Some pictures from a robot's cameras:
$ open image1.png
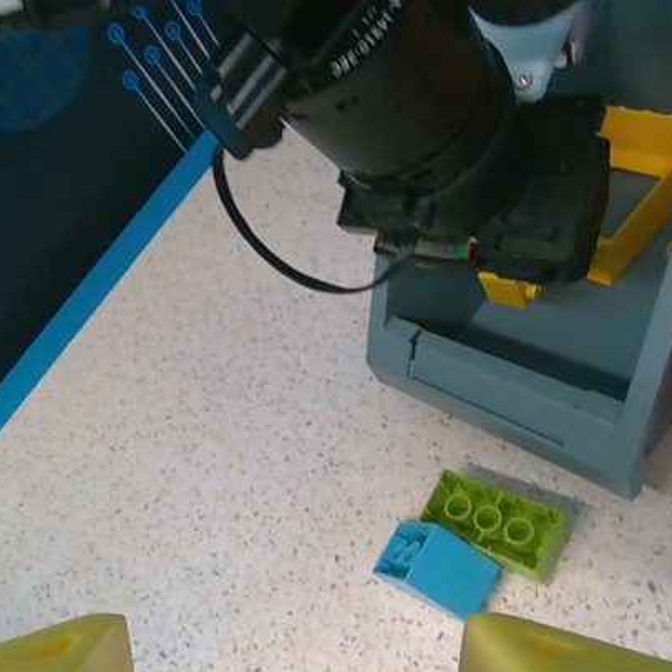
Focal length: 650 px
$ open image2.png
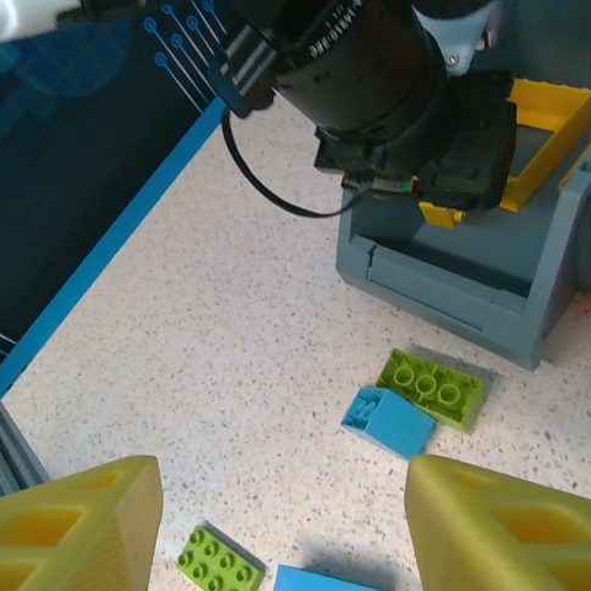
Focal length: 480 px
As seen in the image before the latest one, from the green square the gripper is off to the left.
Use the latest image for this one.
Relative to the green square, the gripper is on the left.
